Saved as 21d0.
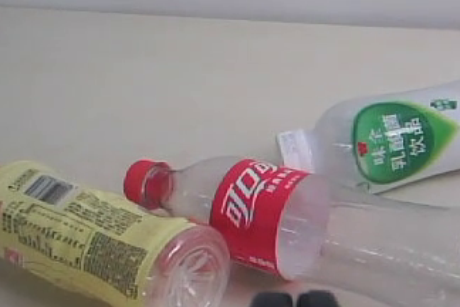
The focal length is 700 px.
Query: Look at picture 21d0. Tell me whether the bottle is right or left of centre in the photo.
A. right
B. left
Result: B
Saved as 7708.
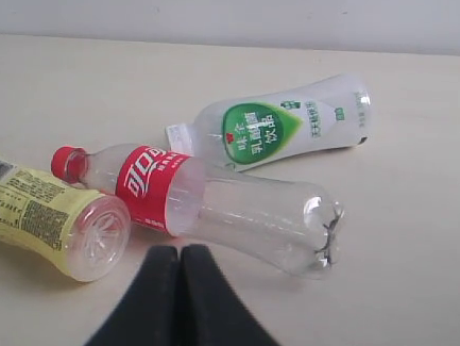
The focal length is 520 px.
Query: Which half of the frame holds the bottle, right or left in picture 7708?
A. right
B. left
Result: B
